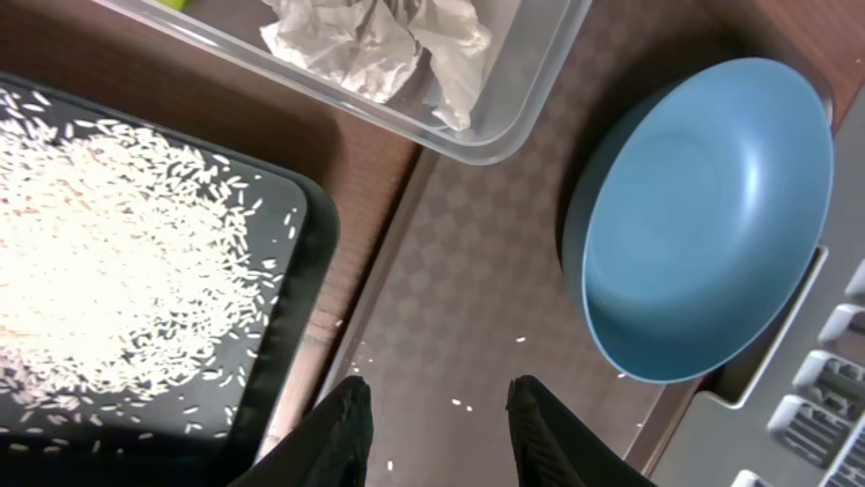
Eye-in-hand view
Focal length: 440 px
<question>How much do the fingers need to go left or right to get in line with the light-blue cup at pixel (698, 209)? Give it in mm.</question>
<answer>That's 190 millimeters right.</answer>
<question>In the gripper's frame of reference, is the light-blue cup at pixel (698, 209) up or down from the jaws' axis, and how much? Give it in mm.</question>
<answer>Go 44 millimeters down.</answer>
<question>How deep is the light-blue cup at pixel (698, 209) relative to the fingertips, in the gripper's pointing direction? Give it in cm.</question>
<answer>Something like 22 centimeters.</answer>
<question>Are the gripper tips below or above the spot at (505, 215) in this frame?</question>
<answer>The gripper tips appear below the spot at (505, 215) in the frame.</answer>
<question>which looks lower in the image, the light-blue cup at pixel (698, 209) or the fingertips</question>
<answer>The fingertips are lower in the image.</answer>
